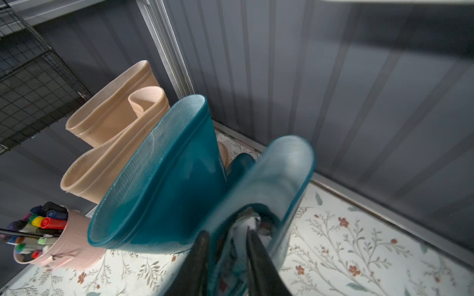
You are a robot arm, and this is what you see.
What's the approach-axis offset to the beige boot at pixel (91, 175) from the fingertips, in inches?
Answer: 2.8 in
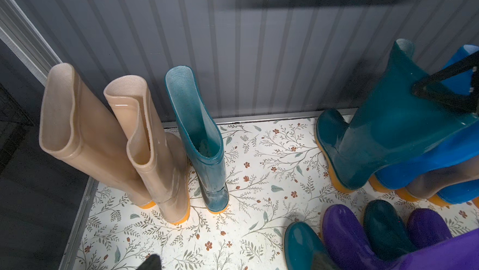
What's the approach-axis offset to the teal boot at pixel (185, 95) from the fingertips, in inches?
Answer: 8.1 in
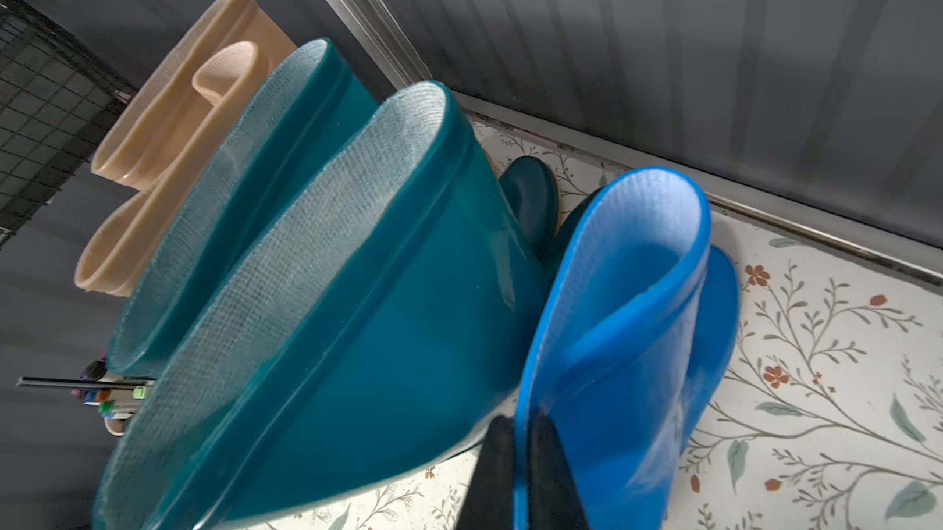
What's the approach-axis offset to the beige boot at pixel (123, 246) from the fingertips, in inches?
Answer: 4.1 in
